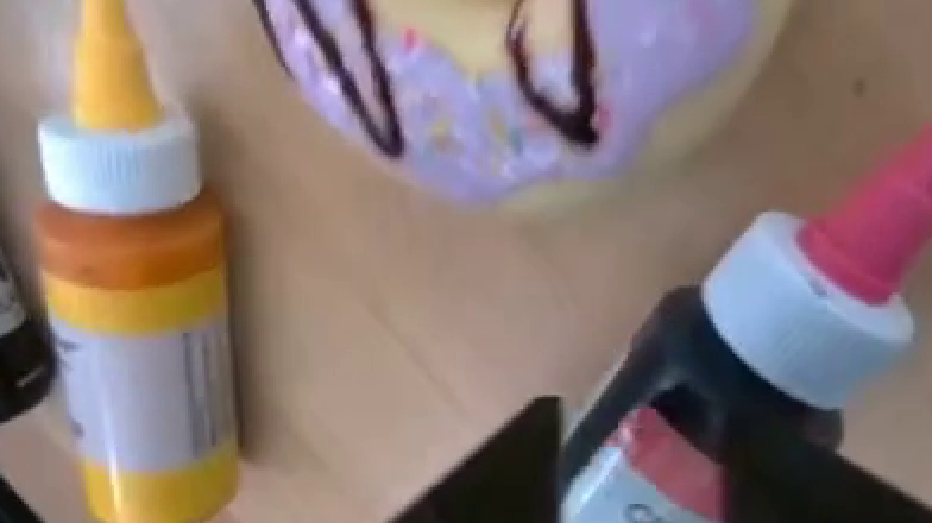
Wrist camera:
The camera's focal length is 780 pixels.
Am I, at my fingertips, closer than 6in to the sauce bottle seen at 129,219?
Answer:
Yep
